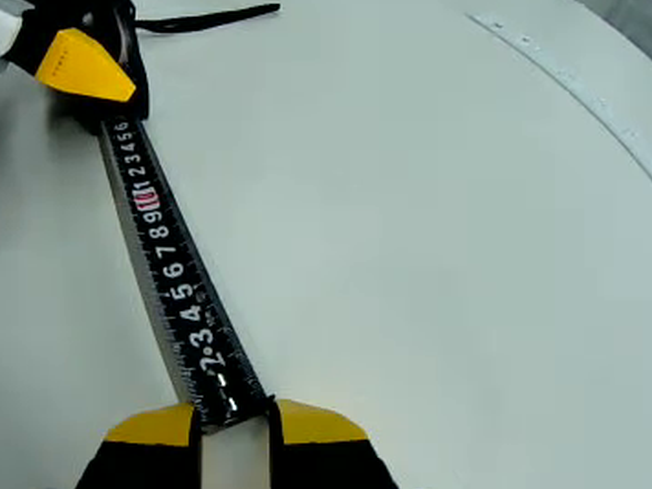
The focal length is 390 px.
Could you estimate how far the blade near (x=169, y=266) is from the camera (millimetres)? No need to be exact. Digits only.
135
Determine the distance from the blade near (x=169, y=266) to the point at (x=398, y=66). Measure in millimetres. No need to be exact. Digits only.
221
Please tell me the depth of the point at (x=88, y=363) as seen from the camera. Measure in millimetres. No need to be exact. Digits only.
121
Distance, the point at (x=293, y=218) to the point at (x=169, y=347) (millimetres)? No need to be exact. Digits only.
78
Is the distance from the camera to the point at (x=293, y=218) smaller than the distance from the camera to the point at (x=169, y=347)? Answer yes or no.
no
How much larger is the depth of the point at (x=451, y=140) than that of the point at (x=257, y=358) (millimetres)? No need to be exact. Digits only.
87
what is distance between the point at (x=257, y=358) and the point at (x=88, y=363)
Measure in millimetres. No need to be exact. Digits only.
65
